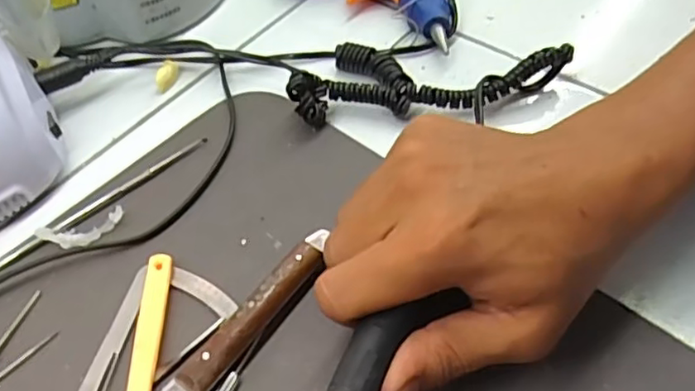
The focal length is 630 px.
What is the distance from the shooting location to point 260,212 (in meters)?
0.334

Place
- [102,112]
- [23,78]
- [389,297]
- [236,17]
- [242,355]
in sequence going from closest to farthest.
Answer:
[389,297], [242,355], [23,78], [102,112], [236,17]

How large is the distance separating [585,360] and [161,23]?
12.88 inches

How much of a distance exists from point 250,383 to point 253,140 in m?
0.148

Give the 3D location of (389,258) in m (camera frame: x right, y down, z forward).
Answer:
(0.015, 0.024, 0.244)

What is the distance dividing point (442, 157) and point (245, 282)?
118 millimetres

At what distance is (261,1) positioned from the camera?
18.59 inches

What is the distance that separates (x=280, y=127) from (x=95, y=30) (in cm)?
16.2

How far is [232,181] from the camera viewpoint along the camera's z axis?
347 mm

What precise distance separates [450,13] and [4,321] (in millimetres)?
325

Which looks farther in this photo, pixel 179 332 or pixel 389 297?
pixel 179 332

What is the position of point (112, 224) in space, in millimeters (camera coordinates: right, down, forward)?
(-126, 15, 325)

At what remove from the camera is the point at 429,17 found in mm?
414

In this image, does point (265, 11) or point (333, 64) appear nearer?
point (333, 64)

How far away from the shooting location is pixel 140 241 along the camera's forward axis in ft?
1.053

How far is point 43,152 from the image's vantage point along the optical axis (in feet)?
1.098

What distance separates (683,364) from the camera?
11.46 inches

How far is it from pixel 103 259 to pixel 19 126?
0.285 ft

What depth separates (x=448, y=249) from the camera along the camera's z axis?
0.779 feet

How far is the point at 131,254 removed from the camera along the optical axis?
12.49 inches

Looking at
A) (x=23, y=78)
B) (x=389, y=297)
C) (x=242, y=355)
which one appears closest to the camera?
(x=389, y=297)

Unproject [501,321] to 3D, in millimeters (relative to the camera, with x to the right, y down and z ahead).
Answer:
(60, 50, 255)

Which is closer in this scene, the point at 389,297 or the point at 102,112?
the point at 389,297
